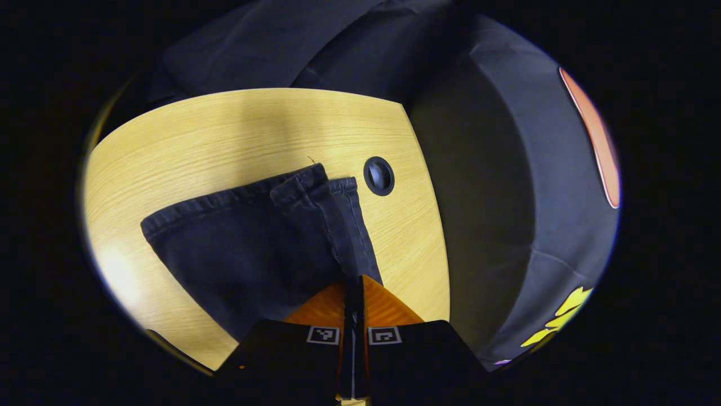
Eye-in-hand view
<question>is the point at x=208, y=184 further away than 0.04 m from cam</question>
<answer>yes</answer>
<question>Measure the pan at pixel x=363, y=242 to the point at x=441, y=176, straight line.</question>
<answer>There isn't a pan in this view.</answer>
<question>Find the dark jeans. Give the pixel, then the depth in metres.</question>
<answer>x=248, y=237, 0.113 m</answer>
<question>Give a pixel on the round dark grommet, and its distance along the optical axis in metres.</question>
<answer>x=378, y=176, 0.222 m</answer>
